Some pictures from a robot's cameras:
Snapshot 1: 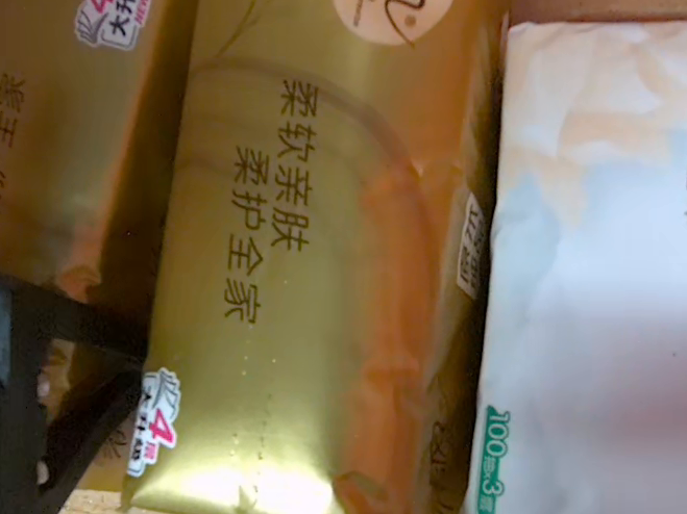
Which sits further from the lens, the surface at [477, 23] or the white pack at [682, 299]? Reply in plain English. The surface at [477, 23], I'd say.
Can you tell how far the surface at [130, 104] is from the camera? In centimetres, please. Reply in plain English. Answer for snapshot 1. I'd estimate 20.5 cm.
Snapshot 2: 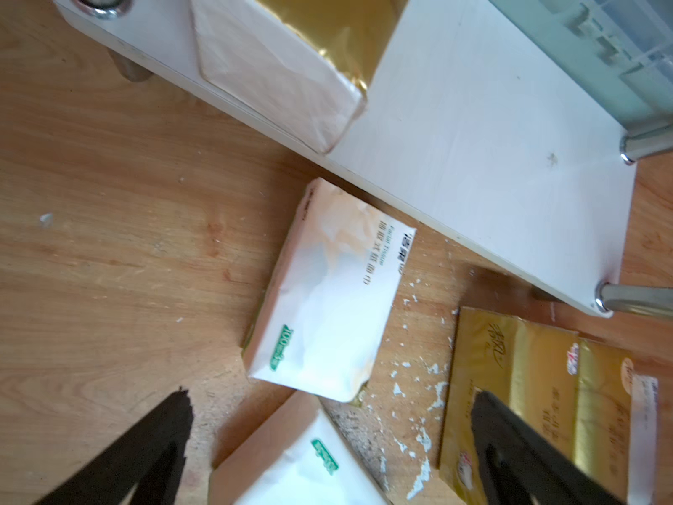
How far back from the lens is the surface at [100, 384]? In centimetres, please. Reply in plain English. It's roughly 18.9 cm from the lens.
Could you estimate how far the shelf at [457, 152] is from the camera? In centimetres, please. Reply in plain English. Around 23.0 cm.
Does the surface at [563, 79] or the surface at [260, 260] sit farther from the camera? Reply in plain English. The surface at [563, 79], it's more distant.
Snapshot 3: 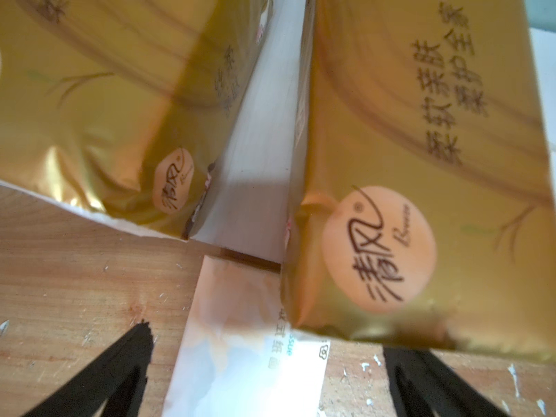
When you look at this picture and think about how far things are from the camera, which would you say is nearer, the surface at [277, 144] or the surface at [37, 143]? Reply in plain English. It looks like the surface at [37, 143] is nearer.
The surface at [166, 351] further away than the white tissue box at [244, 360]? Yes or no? Yes
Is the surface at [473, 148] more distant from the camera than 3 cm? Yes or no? Yes
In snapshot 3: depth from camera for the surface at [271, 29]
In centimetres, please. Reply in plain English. That's 16.5 cm.
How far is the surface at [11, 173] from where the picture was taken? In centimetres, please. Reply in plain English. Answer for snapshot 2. 17.4 cm.
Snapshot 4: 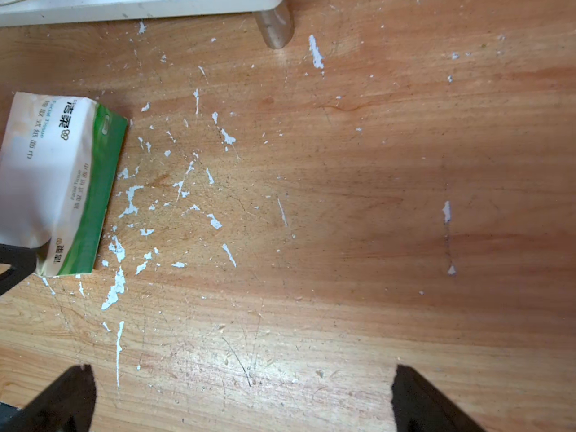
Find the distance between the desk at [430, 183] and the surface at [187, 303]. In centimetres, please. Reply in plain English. About 19.3 cm, straight-line.
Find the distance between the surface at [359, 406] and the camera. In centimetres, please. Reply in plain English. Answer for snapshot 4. 20.1 cm or so.
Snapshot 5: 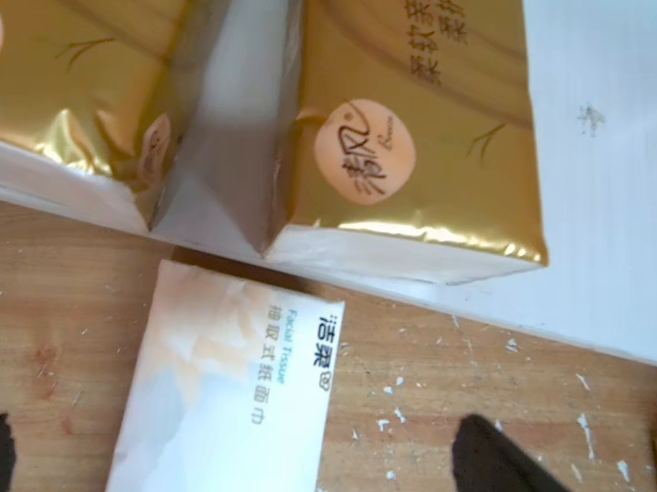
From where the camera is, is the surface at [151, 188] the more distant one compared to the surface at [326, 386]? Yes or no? No
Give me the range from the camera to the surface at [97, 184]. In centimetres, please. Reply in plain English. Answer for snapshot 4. Estimated at 24.0 cm.
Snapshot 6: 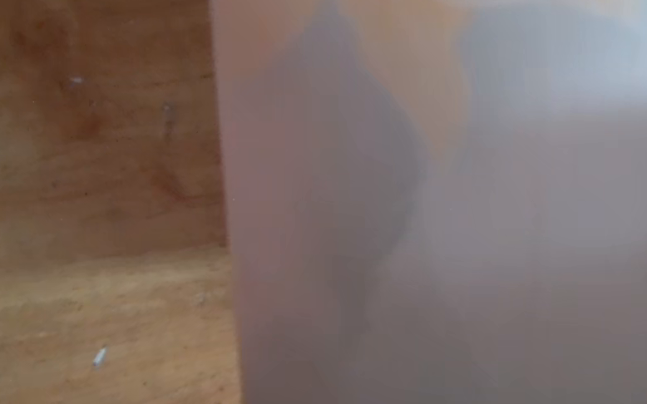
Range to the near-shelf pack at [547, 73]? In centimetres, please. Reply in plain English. Roughly 5.8 cm from the viewpoint.
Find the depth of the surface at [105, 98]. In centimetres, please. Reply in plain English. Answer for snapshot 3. 6.8 cm, roughly.
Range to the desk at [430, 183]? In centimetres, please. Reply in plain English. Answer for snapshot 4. Close to 20.9 cm.
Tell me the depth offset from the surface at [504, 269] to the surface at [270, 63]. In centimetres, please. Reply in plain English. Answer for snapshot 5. It's 4.9 cm deeper.
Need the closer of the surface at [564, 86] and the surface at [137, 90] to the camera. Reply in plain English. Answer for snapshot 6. The surface at [564, 86] is nearer the lens.
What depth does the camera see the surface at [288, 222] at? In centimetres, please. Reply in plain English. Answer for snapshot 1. Around 17.6 cm.
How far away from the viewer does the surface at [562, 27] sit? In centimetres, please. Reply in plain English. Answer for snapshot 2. The camera is 24.9 cm from the surface at [562, 27].
